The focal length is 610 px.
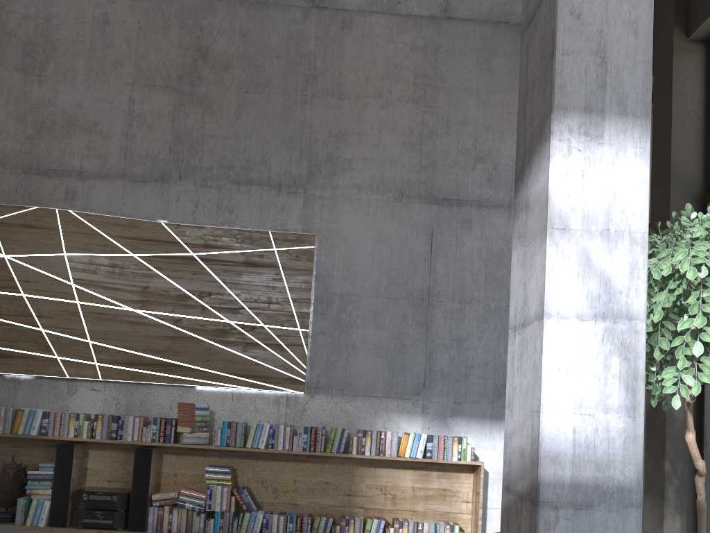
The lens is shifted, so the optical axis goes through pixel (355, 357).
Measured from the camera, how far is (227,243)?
18.9ft

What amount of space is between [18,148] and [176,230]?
1.72m

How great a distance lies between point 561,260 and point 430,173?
12.5 feet

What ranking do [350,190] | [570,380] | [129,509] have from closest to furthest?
[570,380]
[129,509]
[350,190]

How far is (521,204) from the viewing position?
9.18ft

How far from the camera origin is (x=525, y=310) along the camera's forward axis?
2621 mm

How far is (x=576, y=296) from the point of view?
93.9 inches

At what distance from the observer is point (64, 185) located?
5782 mm

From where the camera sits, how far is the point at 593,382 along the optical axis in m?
2.36

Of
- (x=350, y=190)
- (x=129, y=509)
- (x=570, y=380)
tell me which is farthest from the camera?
(x=350, y=190)

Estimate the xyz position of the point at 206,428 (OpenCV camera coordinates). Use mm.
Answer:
(-1331, 632, 5465)

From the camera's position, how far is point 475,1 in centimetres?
578

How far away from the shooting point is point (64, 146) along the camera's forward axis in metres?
5.81

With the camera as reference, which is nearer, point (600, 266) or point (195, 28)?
point (600, 266)

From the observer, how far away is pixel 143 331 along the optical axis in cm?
560

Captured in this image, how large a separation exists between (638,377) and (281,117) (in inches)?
183

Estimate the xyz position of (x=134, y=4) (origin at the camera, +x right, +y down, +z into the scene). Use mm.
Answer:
(-2155, -3460, 5953)

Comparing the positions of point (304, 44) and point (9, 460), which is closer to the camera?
point (9, 460)

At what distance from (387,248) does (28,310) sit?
331 centimetres

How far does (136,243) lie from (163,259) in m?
0.28

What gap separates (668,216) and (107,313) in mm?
4804

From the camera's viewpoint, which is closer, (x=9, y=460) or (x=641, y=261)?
(x=641, y=261)

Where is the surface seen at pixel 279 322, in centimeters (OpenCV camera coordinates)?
(-71, -34, 572)
